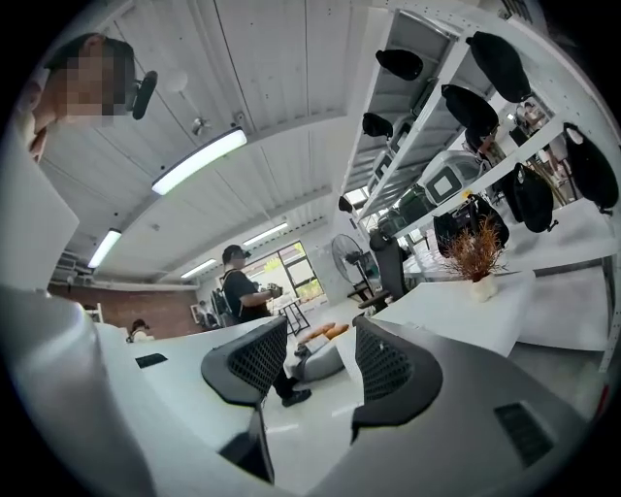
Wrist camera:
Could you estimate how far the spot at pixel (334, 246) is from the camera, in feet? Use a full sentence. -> The spot at pixel (334, 246) sits 7.1 ft from the camera.
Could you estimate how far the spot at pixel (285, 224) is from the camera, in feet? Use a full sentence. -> The spot at pixel (285, 224) sits 11.7 ft from the camera.
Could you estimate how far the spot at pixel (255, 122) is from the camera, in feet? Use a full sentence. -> The spot at pixel (255, 122) sits 4.4 ft from the camera.
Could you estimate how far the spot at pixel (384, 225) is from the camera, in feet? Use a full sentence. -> The spot at pixel (384, 225) sits 4.6 ft from the camera.
